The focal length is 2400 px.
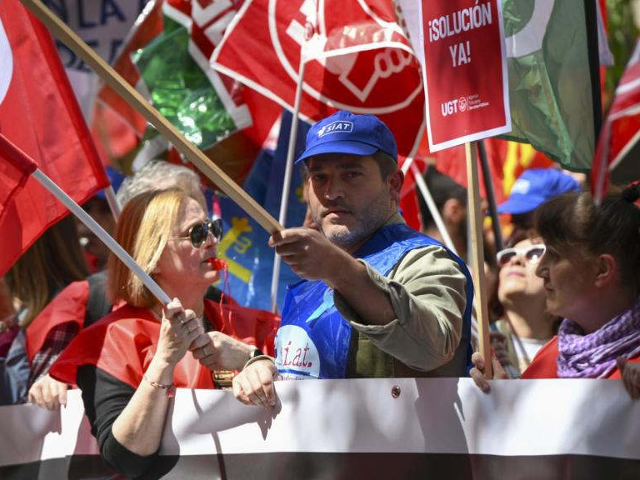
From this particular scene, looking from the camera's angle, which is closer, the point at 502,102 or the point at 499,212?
the point at 502,102

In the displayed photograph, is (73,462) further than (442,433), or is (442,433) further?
(73,462)

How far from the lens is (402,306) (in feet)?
19.5

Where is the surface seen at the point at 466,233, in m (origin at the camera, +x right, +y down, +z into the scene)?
(0.85, -0.04, 13.94)

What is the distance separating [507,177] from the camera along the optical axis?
15876 millimetres

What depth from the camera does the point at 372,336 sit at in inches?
235

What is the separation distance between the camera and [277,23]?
11679mm

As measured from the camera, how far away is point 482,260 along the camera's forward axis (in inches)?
267

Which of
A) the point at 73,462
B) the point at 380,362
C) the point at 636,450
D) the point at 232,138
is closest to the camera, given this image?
the point at 636,450

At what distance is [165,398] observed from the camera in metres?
7.20

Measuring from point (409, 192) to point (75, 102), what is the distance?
2905 mm

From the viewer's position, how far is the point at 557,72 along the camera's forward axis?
8349 millimetres

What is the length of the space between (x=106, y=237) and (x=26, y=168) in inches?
17.3

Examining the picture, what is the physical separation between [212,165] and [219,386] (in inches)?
68.6

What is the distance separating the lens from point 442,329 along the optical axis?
242 inches

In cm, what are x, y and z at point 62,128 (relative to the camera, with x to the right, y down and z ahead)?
(-98, -42, 911)

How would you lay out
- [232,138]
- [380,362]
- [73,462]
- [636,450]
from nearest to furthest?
[636,450] → [380,362] → [73,462] → [232,138]

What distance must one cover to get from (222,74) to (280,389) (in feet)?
20.4

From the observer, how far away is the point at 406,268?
6.74m

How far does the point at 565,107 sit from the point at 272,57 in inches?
141

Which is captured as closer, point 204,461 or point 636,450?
point 636,450

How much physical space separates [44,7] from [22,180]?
110 cm

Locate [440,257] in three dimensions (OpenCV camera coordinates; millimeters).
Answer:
(341, 51, 6803)
